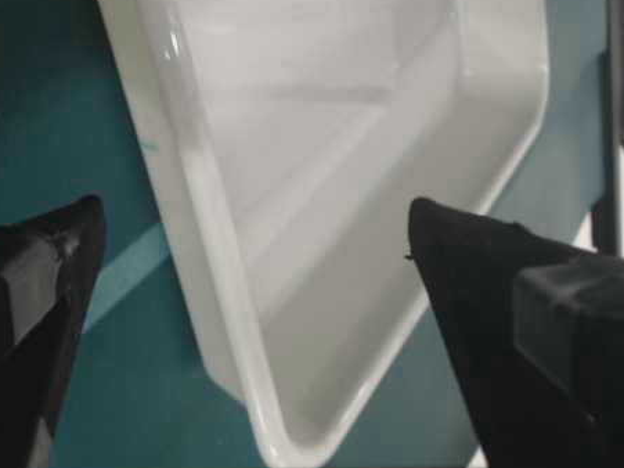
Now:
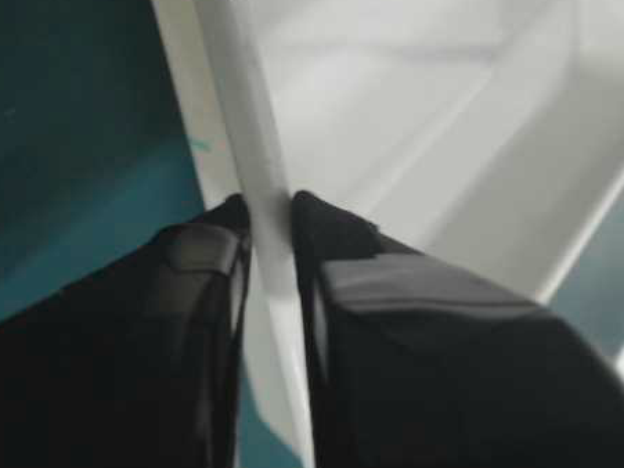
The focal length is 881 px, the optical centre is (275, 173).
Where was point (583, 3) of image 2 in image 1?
[462, 40]
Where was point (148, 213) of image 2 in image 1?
[117, 197]
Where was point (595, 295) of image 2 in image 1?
hidden
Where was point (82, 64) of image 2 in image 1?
[66, 75]
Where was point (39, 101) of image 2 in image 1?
[35, 103]
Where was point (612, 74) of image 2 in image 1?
[490, 99]
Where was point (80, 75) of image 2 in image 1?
[65, 84]
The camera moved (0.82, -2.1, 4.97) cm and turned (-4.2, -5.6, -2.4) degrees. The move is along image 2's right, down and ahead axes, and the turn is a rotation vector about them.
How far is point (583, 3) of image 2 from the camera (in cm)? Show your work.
Same point in image 1: (462, 40)
Lens distortion: small
With the camera's turn undone = (462, 40) rotated by (4.2, 5.6, 2.4) degrees = (565, -21)
Parallax in y = -21 - 3 = -24 px
Pixels from centre = -21 - 173 = -194 px
Depth = (focal length × move down - pixels from centre × move ahead) / parallax = (881 × (-2.1) - (-194) × 4.97) / (-24) = (-1850.1 - (-964.18)) / (-24) = -885.92 / (-24) = 36.9 cm
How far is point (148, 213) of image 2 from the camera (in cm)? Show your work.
Same point in image 1: (117, 197)
Lens distortion: small
With the camera's turn undone = (117, 197) rotated by (4.2, 5.6, 2.4) degrees = (205, 128)
Parallax in y = 128 - 213 = -85 px
Pixels from centre = 128 - 173 = -45 px
Depth = (focal length × move down - pixels from centre × move ahead) / parallax = (881 × (-2.1) - (-45) × 4.97) / (-85) = (-1850.1 - (-223.65)) / (-85) = -1626.45 / (-85) = 19.1 cm
